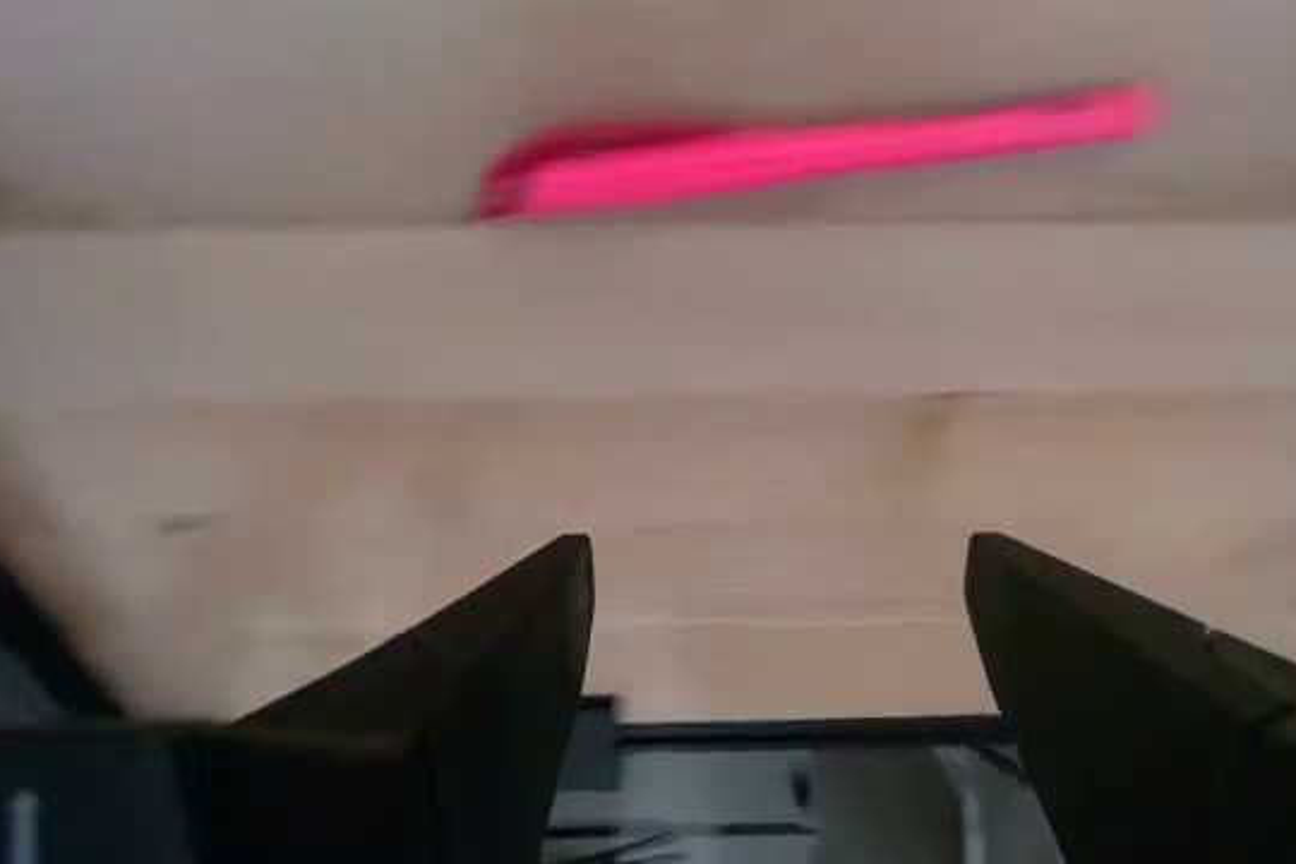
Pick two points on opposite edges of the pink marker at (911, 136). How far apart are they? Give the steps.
Physical span ≈ 14.6 cm
Opposite edges: (487, 179), (1155, 112)
Span in the image = √((1155 - 487)² + (179 - 112)²) = 671 px
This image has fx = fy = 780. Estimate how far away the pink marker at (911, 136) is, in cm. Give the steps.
Depth = focal length · physical span / span in the image = 780 · 14.6 / 671 = 17.0 cm
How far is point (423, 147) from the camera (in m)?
0.167
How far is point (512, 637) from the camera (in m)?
0.074
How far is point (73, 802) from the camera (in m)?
0.036
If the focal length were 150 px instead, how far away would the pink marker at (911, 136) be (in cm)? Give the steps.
Depth = focal length · physical span / span in the image = 150 · 14.6 / 671 = 3.3 cm
